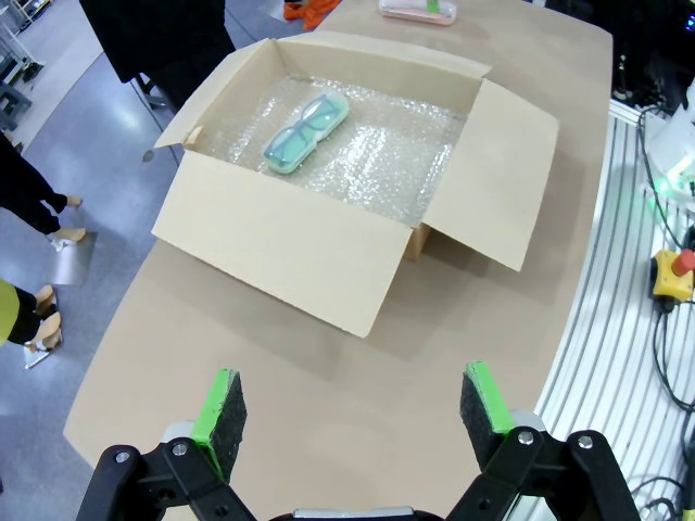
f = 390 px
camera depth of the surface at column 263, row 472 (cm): 43.5
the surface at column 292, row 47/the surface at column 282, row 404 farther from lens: surface at column 292, row 47
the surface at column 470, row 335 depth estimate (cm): 46.1
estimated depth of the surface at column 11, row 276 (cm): 168.8
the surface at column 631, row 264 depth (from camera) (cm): 59.1
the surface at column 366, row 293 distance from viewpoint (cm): 41.6
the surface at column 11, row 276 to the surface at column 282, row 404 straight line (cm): 223.9
